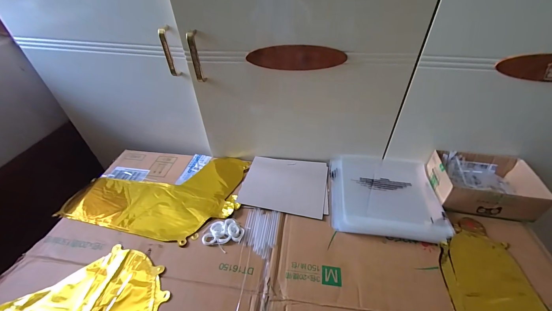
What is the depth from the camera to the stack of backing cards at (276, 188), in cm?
59.3
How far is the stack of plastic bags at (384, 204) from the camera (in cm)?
55.9
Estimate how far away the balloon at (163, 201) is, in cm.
60.0
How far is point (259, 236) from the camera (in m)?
0.497
